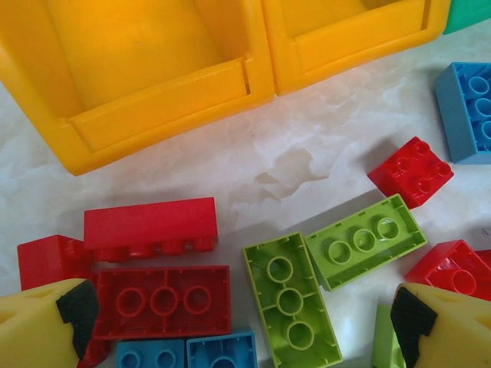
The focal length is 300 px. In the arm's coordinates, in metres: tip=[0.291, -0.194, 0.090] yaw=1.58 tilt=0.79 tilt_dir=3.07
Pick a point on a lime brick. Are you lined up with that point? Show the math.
Lime brick: at (290, 307)
Spot straight below the gripper: (233, 294)
Offset right in the image ≈ 0.029 m
Offset up in the image ≈ -0.006 m
Image right, in the arm's axes = (cos(yaw), sin(yaw)) = (cos(1.58), sin(1.58)) = (-0.009, 1.000)
Image up, in the arm's axes = (-sin(yaw), cos(yaw)) = (-1.000, -0.009)
Move = offset right × image right + offset up × image up = 0.029 × (-0.009, 1.000) + (-0.006) × (-1.000, -0.009) = (0.006, 0.029) m
New position = tip + move = (0.291, -0.194) + (0.006, 0.029) = (0.297, -0.165) m
Length of the move = √(0.006² + 0.029²) = 0.030 m
Lined up (within 0.02 m)? 0.030 ≥ 0.02, so no
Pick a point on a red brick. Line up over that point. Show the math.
Red brick: at (161, 301)
Spot straight below the gripper: (233, 294)
Offset right in the image ≈ -0.035 m
Offset up in the image ≈ -0.004 m
Image right, in the arm's axes = (cos(yaw), sin(yaw)) = (cos(1.58), sin(1.58)) = (-0.009, 1.000)
Image up, in the arm's axes = (-sin(yaw), cos(yaw)) = (-1.000, -0.009)
Move = offset right × image right + offset up × image up = -0.035 × (-0.009, 1.000) + (-0.004) × (-1.000, -0.009) = (0.004, -0.035) m
New position = tip + move = (0.291, -0.194) + (0.004, -0.035) = (0.295, -0.229) m
Length of the move = √(0.004² + (-0.035)²) = 0.035 m
Lined up before moving (within 0.02 m)? 0.035 ≥ 0.02, so no
